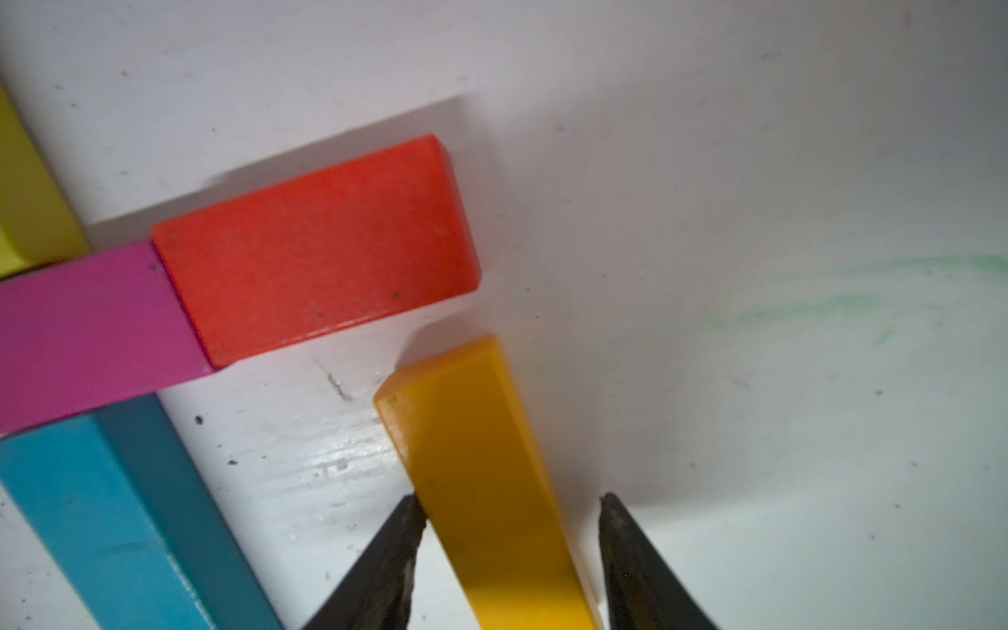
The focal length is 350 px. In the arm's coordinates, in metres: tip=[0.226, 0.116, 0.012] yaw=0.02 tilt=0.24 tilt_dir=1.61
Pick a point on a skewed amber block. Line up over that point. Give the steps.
Skewed amber block: at (485, 490)
Going straight down, the gripper lands at: (504, 514)
Gap right in the image ≈ -0.004 m
Gap up in the image ≈ 0.015 m
Image right, in the arm's axes = (cos(yaw), sin(yaw)) = (cos(0.02), sin(0.02)) = (1.000, 0.020)
Image up, in the arm's axes = (-sin(yaw), cos(yaw)) = (-0.020, 1.000)
Move = gap right × image right + gap up × image up = -0.004 × (1.000, 0.020) + 0.015 × (-0.020, 1.000) = (-0.004, 0.015) m
New position = tip + move = (0.226, 0.116) + (-0.004, 0.015) = (0.222, 0.131) m
Distance to move = √((-0.004)² + 0.015²) = 0.016 m
Lined up before the move (within 0.02 m)? 0.016 < 0.02, so yes
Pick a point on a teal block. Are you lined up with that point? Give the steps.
Teal block: at (82, 518)
Going straight down, the gripper lands at: (504, 514)
Gap right in the image ≈ -0.099 m
Gap up in the image ≈ 0.007 m
Image right, in the arm's axes = (cos(yaw), sin(yaw)) = (cos(0.02), sin(0.02)) = (1.000, 0.020)
Image up, in the arm's axes = (-sin(yaw), cos(yaw)) = (-0.020, 1.000)
Move = gap right × image right + gap up × image up = -0.099 × (1.000, 0.020) + 0.007 × (-0.020, 1.000) = (-0.099, 0.005) m
New position = tip + move = (0.226, 0.116) + (-0.099, 0.005) = (0.127, 0.121) m
Distance to move = √((-0.099)² + 0.005²) = 0.099 m
Lined up (within 0.02 m)? 0.099 ≥ 0.02, so no
